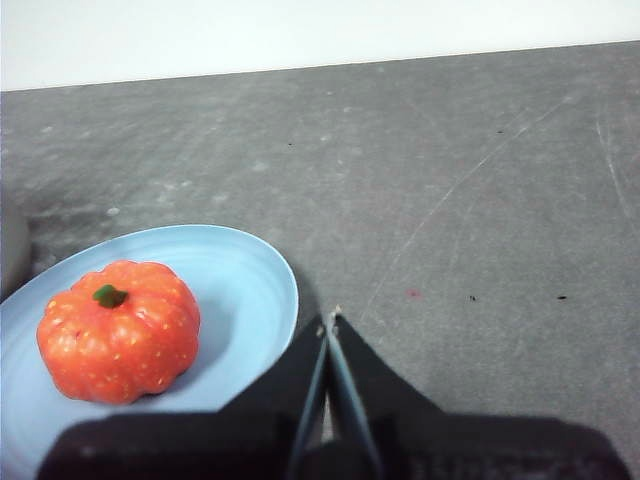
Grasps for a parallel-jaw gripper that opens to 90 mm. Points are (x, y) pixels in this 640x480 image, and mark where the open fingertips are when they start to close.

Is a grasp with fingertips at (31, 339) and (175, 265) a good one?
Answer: No

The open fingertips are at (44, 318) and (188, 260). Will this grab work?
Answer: No

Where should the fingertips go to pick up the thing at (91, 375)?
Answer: [[39, 376], [200, 289]]

